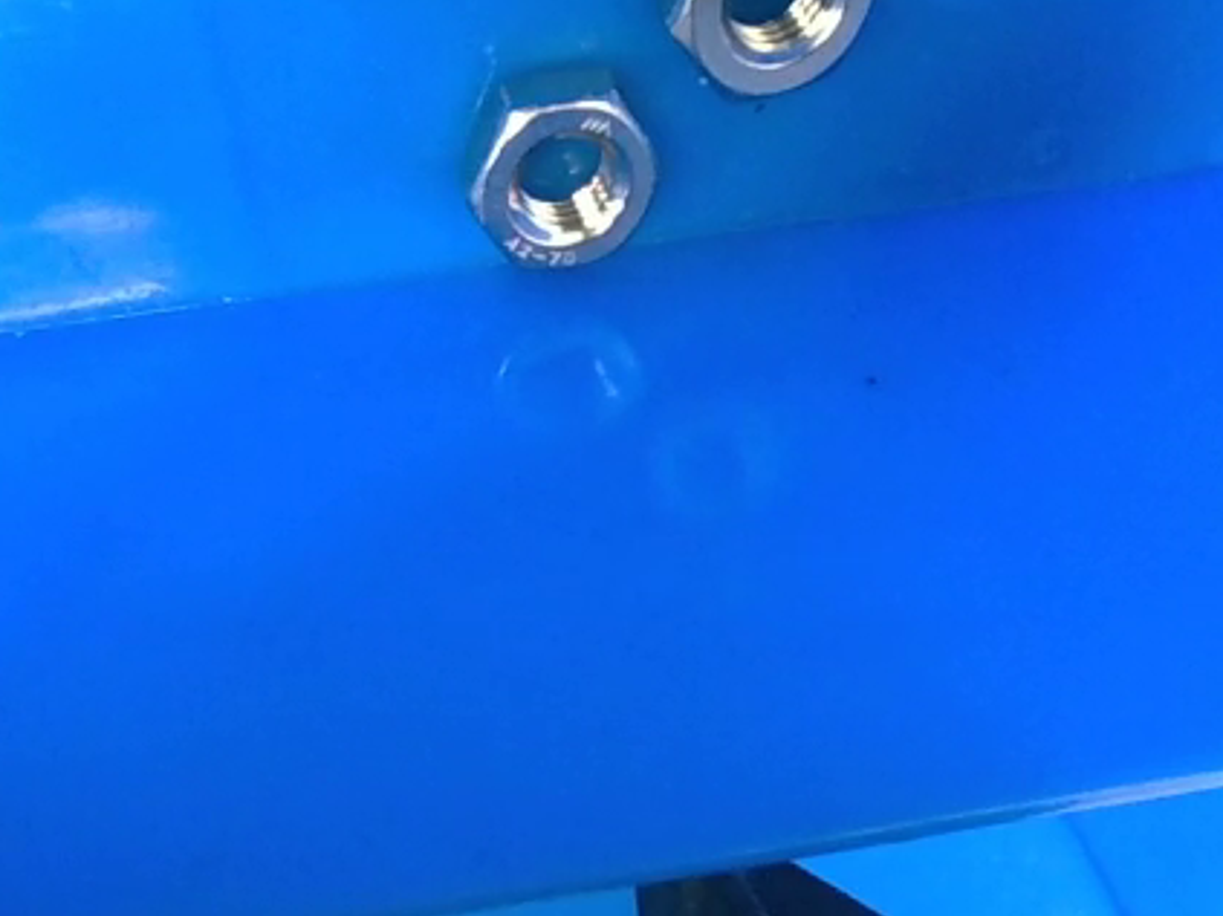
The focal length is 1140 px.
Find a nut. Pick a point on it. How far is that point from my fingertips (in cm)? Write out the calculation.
Where the fingertips would meet: pixel (460, 785), depth ~ 14.9 cm
Nut: pixel (536, 114), depth ~ 8.1 cm
Forward = object depth - fingertip depth = 8.1 - 14.9 = -6.8 cm
Right of the fingertips ~ 0.7 cm
Down from the fingertips ~ -5.7 cm
Total distance = sqrt(forward**2 + right**2 + down**2) = sqrt((-6.8)**2 + 0.7**2 + (-5.7)**2) = 8.9 cm
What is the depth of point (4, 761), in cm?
7.0
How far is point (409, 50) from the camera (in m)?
0.08
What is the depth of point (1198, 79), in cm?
9.1
